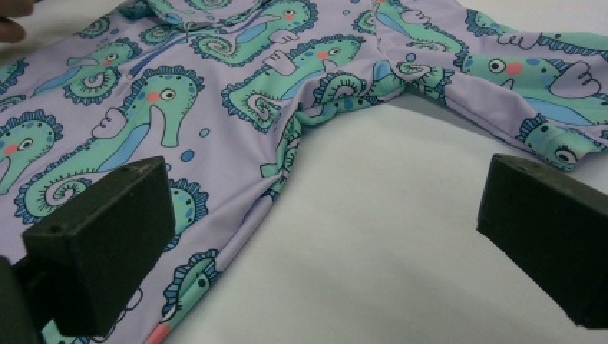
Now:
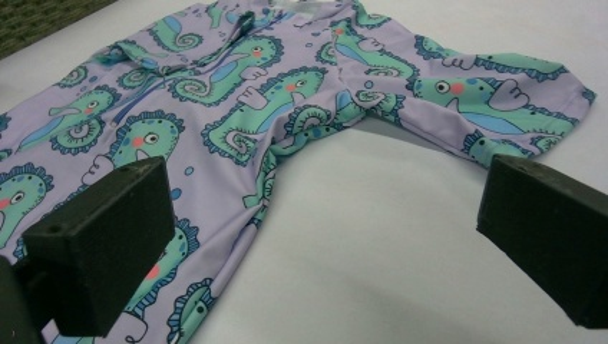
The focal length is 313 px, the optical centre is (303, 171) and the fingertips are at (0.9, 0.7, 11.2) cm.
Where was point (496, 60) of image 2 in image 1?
[565, 40]
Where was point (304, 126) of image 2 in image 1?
[335, 95]
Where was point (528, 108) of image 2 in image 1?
[599, 97]
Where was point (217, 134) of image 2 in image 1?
[238, 95]
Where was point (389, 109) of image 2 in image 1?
[433, 84]
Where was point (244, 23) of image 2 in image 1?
out of view
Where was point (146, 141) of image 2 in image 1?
[162, 97]
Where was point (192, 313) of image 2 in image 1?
[193, 285]
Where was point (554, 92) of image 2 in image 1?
out of view
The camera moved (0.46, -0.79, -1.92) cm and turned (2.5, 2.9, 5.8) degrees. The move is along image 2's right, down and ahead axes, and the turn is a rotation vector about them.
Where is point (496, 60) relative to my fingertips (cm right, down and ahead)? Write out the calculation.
Same point in image 1: (565, 40)
Lens distortion: small
Without the rotation = (565, 40) rotated by (-2.5, -2.9, -5.8) degrees = (522, 37)
Shift in x = 522 - 496 = 26 px
Pixels from centre = 522 - 303 = 219 px
Depth = (focal length * move right - pixels from centre * move ahead) / shift = (313 * 0.46 - 219 * (-1.92)) / 26 = (143.98 - (-420.48)) / 26 = 564.46 / 26 = 21.7 cm
Right of the camera ≈ 13.5 cm
Down from the camera ≈ -7.8 cm
Offset = (right, down, depth) - fingertips = (13.5, -7.8, 21.7) - (0.9, 0.7, 11.2) = (12.6, -8.5, 10.5) cm
Between the fingers? no
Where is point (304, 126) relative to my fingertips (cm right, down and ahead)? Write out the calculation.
Same point in image 1: (335, 95)
Lens distortion: small
Without the rotation = (335, 95) rotated by (-2.5, -2.9, -5.8) degrees = (312, 108)
Shift in y = 108 - 126 = -18 px
Pixels from centre = 108 - 171 = -63 px
Depth = (focal length * move down - pixels from centre * move ahead) / shift = (313 * (-0.79) - (-63) * (-1.92)) / (-18) = (-247.27 - 120.96) / (-18) = -368.23 / (-18) = 20.5 cm
Right of the camera = (x - centre x) * depth / focal length = (304 - 303) * 20.5 / 313 = 0.1 cm
Down from the camera = (y - centre y) * depth / focal length = (126 - 171) * 20.5 / 313 = -2.9 cm
Offset = (right, down, depth) - fingertips = (0.1, -2.9, 20.5) - (0.9, 0.7, 11.2) = (-0.8, -3.6, 9.3) cm
Between the fingers? no
